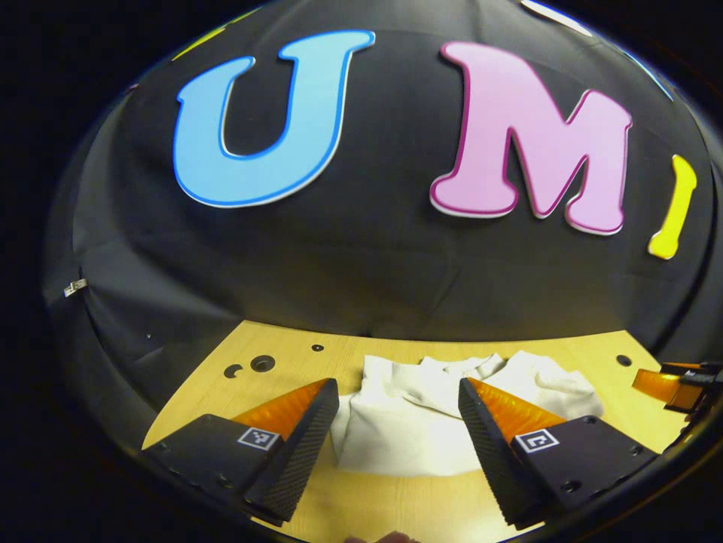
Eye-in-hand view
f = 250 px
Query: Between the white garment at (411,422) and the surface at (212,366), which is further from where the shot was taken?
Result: The surface at (212,366) is the farther one.
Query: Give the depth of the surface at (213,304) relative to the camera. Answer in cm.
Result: The depth is 50.2 centimetres.
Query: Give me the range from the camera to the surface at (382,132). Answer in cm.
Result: It's 24.6 centimetres away.
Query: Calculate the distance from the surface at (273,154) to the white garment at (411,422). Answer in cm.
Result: That's roughly 43.2 centimetres.
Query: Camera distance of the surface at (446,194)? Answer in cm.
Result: I'd say 27.1 centimetres.
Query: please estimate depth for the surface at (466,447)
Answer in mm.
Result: 195 millimetres or so.
